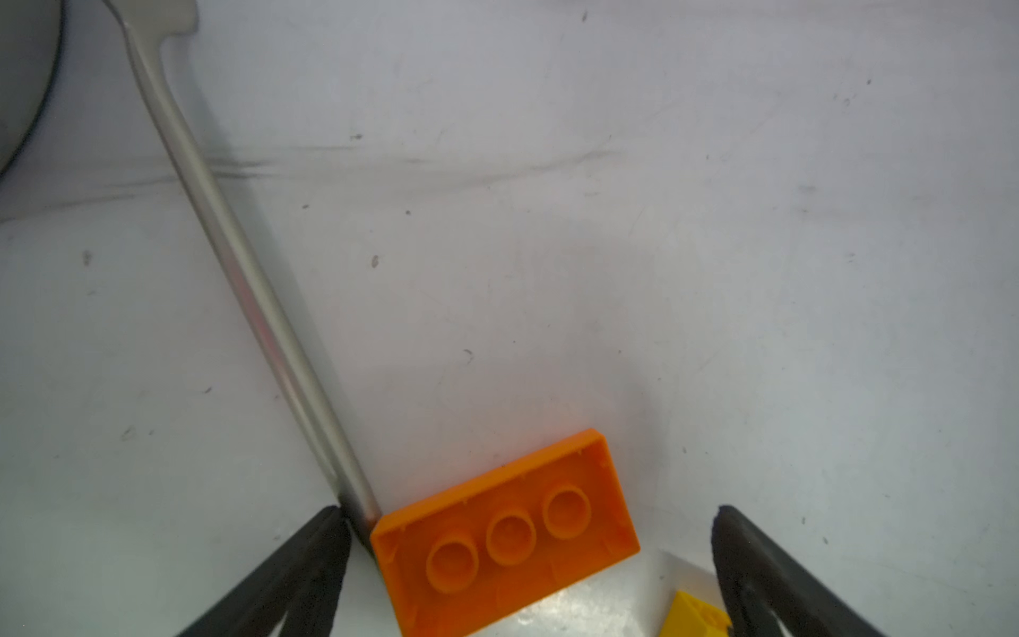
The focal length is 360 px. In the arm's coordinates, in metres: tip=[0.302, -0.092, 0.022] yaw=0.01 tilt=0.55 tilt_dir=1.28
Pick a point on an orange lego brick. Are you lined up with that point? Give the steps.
Orange lego brick: pixel (504, 537)
Spot straight below the gripper: (528, 522)
Offset right in the image ≈ -0.007 m
Offset up in the image ≈ -0.002 m
Image right, in the arm's axes = (cos(yaw), sin(yaw)) = (cos(0.01), sin(0.01)) = (1.000, 0.010)
Image up, in the arm's axes = (-sin(yaw), cos(yaw)) = (-0.010, 1.000)
Move = offset right · image right + offset up · image up = -0.007 · (1.000, 0.010) + (-0.002) · (-0.010, 1.000) = (-0.007, -0.002) m
New position = tip + move = (0.302, -0.092) + (-0.007, -0.002) = (0.295, -0.094) m
Length of the move = √((-0.007)² + (-0.002)²) = 0.007 m
Lined up (within 0.02 m)? 0.007 < 0.02, so yes
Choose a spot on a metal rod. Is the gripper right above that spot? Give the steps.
Metal rod: pixel (231, 248)
Spot straight below the gripper: (528, 522)
Offset right in the image ≈ -0.079 m
Offset up in the image ≈ 0.069 m
Image right, in the arm's axes = (cos(yaw), sin(yaw)) = (cos(0.01), sin(0.01)) = (1.000, 0.010)
Image up, in the arm's axes = (-sin(yaw), cos(yaw)) = (-0.010, 1.000)
Move = offset right · image right + offset up · image up = -0.079 · (1.000, 0.010) + 0.069 · (-0.010, 1.000) = (-0.080, 0.068) m
New position = tip + move = (0.302, -0.092) + (-0.080, 0.068) = (0.222, -0.024) m
Length of the move = √((-0.080)² + 0.068²) = 0.105 m
Lined up (within 0.02 m)? 0.105 ≥ 0.02, so no
